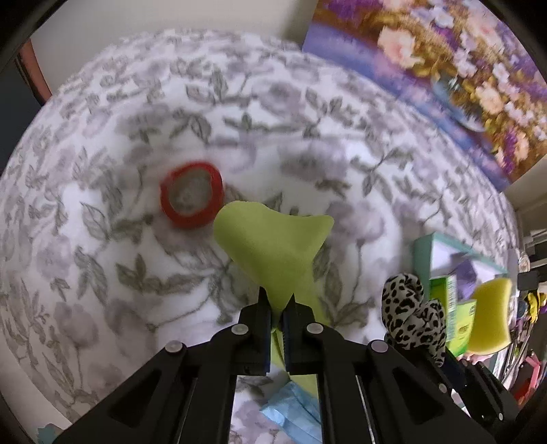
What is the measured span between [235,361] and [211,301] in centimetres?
9.4

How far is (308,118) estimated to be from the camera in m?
0.22

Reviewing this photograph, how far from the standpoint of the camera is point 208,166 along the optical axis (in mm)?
167

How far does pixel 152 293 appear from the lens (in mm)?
148

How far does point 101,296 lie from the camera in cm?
13.7

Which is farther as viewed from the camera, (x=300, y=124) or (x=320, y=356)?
(x=300, y=124)

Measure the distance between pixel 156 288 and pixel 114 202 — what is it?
0.312 feet

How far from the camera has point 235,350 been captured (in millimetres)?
71

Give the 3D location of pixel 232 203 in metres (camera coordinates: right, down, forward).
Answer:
(-0.025, -0.019, 0.126)

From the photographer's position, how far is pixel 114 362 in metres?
0.12

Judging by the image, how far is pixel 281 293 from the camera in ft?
0.35

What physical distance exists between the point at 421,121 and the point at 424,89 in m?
0.07

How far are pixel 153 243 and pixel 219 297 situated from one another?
7.3 centimetres

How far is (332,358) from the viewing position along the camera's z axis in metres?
0.06

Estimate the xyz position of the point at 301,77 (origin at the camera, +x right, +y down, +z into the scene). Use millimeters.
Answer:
(42, -230, 241)

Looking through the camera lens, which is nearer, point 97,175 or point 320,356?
point 320,356

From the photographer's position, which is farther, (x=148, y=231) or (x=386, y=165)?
(x=386, y=165)

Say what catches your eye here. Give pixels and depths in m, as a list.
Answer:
- scrunchie (410, 307): 0.095 m
- red tape roll (191, 194): 0.173 m
- floral blanket (103, 273): 0.142 m
- lime-green cloth (274, 245): 0.115 m
